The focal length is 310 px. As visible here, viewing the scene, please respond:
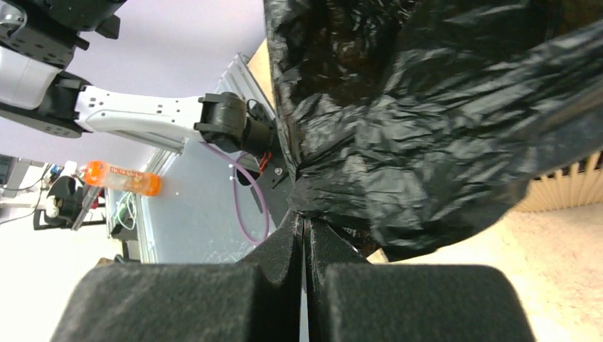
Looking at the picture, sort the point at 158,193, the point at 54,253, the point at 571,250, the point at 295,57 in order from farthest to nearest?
the point at 54,253, the point at 158,193, the point at 571,250, the point at 295,57

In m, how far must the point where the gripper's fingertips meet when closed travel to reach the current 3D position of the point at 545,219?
0.289

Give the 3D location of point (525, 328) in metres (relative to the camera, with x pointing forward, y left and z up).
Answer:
(0.030, -0.021, -0.015)

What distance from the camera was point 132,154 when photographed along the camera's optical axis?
0.947 metres

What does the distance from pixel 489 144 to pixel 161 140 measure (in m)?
0.872

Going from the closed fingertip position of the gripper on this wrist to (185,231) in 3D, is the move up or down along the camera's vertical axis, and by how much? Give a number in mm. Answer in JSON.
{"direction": "down", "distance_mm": 109}

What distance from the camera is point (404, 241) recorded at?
0.098 metres

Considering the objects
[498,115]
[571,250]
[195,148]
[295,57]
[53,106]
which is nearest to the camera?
[498,115]

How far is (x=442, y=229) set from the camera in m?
0.092

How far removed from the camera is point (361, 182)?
10.7cm

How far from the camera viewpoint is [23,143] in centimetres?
78.0

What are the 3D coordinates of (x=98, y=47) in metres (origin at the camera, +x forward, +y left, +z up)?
(0.633, 0.434, 0.265)

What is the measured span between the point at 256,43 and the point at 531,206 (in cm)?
69.2

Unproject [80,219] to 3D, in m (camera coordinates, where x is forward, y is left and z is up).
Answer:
(1.412, 1.049, -0.205)

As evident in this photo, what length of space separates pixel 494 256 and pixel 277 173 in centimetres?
35.9

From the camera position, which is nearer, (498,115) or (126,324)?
(126,324)

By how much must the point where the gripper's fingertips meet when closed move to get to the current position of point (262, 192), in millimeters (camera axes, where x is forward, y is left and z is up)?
(435, 83, -6)

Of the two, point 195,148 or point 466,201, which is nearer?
point 466,201

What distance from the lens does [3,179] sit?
3.874 feet

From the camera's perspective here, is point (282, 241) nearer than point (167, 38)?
Yes

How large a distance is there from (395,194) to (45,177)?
1616 millimetres

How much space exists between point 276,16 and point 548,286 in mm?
339

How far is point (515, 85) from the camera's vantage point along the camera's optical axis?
3.10 inches

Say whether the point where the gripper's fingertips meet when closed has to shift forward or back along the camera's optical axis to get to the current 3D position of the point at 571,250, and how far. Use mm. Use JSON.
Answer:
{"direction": "forward", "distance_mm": 139}

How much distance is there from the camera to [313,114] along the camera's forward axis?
0.432 feet

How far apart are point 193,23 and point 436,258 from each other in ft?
2.204

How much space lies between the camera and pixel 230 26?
71.5 centimetres
